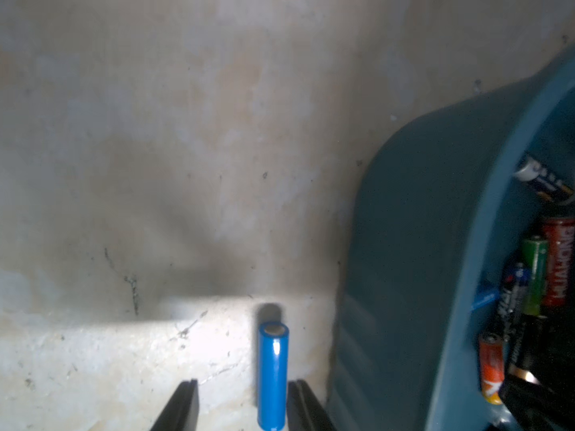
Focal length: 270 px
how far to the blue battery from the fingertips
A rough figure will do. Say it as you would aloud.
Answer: one inch
